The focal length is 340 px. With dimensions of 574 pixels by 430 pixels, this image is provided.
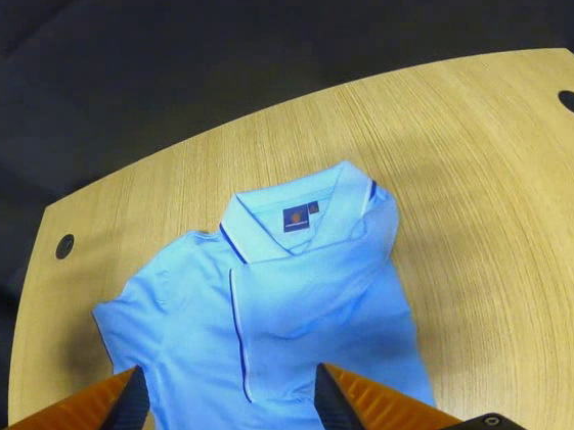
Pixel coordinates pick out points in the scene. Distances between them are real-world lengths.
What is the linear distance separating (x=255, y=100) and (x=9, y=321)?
91.0 cm

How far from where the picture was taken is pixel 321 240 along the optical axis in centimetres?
31.7

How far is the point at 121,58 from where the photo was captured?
0.313m

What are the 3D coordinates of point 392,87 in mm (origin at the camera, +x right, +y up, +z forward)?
(158, 205, 422)

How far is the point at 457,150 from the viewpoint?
13.14 inches

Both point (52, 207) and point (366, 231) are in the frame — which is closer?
point (366, 231)

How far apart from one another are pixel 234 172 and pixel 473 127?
0.322m

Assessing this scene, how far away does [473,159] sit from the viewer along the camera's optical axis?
320mm

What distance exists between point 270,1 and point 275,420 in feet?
1.523

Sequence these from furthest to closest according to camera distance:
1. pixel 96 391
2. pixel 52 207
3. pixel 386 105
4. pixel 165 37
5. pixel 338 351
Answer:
1. pixel 52 207
2. pixel 386 105
3. pixel 165 37
4. pixel 338 351
5. pixel 96 391

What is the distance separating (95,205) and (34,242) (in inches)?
8.49

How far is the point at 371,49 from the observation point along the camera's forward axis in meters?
0.381

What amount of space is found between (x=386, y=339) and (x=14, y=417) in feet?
2.111

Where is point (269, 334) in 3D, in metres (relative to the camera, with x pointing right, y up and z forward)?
(-0.013, -0.126, 0.287)

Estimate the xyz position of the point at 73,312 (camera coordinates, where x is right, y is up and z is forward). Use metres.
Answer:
(-0.328, -0.172, 0.410)

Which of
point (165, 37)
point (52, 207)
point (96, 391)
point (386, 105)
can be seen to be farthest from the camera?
point (52, 207)

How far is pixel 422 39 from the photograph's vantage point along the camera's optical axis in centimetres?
35.9

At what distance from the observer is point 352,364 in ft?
0.816

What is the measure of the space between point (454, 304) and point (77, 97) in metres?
0.508

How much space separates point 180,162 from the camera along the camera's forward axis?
498 millimetres

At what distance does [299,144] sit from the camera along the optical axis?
42.4 cm

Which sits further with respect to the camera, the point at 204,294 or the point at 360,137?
the point at 360,137

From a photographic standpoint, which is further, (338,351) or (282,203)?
(282,203)
